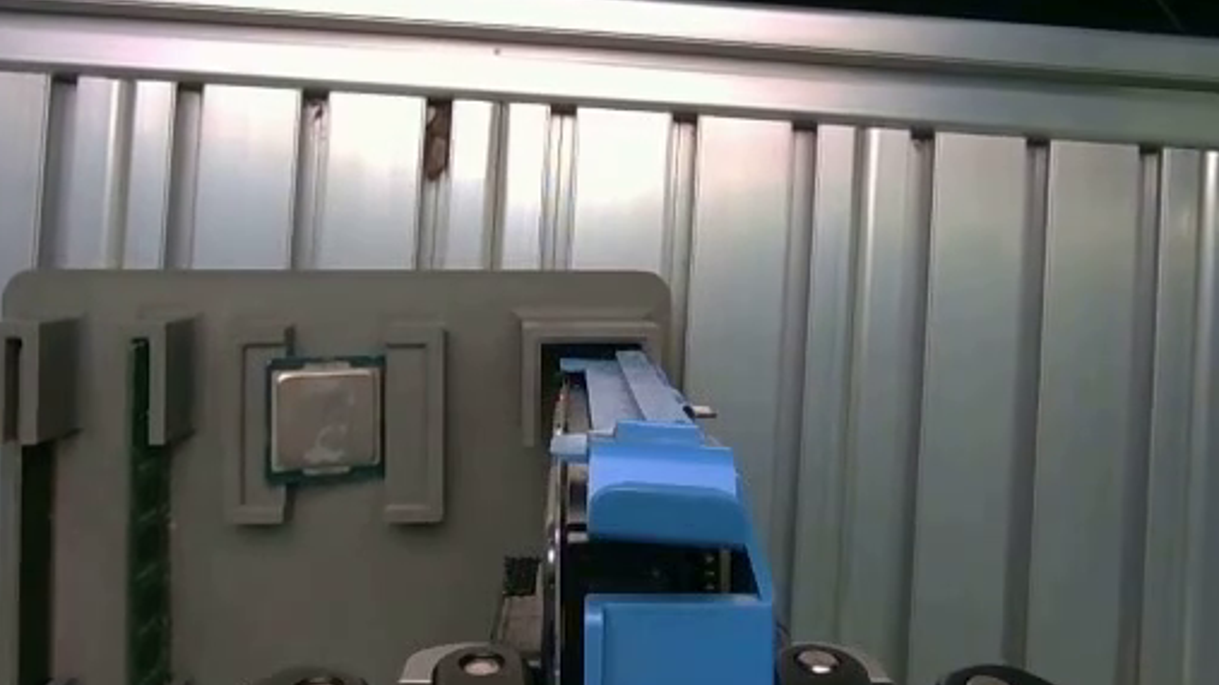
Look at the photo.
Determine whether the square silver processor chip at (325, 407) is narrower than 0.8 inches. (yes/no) No.
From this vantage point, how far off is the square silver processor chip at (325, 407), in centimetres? Maybe 28.7 centimetres.
